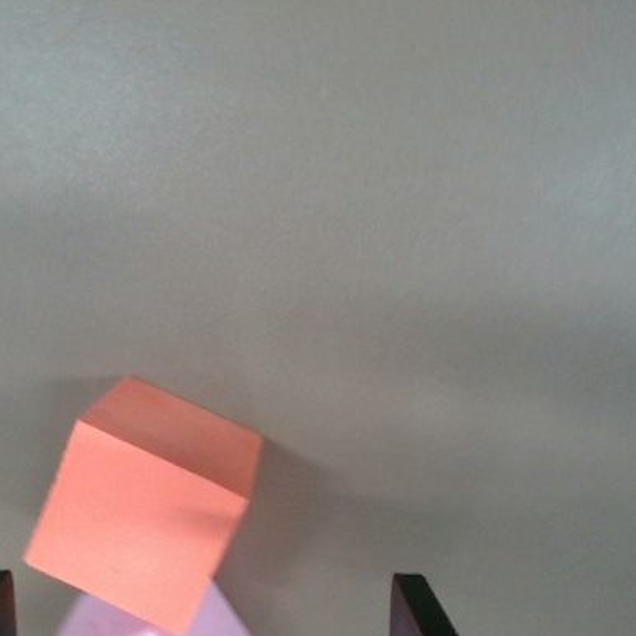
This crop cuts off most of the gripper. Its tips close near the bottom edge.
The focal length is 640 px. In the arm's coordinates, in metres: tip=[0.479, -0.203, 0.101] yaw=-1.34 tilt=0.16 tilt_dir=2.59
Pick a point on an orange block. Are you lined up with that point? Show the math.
Orange block: at (150, 493)
Where the gripper would land: (227, 526)
Offset right in the picture ≈ -0.026 m
Offset up in the picture ≈ 0.011 m
Picture right, in the arm's axes = (cos(yaw), sin(yaw)) = (cos(-1.34), sin(-1.34)) = (0.229, -0.973)
Picture up, in the arm's axes = (-sin(yaw), cos(yaw)) = (0.973, 0.229)
Move = offset right × picture right + offset up × picture up = -0.026 × (0.229, -0.973) + 0.011 × (0.973, 0.229) = (0.005, 0.028) m
New position = tip + move = (0.479, -0.203) + (0.005, 0.028) = (0.484, -0.175) m
Distance to move = √(0.005² + 0.028²) = 0.028 m
Lined up (within 0.02 m)? 0.028 ≥ 0.02, so no
